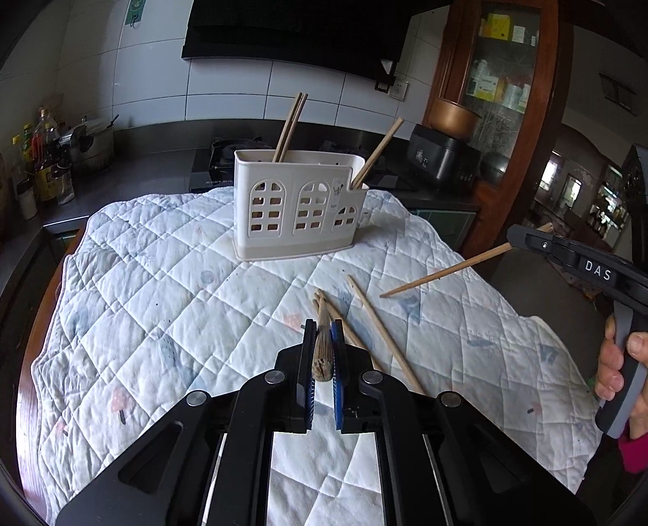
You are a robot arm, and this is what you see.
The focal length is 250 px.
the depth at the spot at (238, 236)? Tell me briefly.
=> 0.338 m or so.
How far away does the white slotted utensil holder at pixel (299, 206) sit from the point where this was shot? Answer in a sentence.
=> The camera is 0.332 m from the white slotted utensil holder at pixel (299, 206).
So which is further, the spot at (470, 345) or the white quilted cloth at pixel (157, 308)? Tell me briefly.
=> the spot at (470, 345)
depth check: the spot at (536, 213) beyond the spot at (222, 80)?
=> Yes
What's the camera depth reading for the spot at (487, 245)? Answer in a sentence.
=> The spot at (487, 245) sits about 1.013 m away.
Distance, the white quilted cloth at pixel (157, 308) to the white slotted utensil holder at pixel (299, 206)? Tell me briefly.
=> 0.226 m
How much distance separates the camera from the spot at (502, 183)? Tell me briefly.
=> Roughly 0.888 m from the viewpoint.
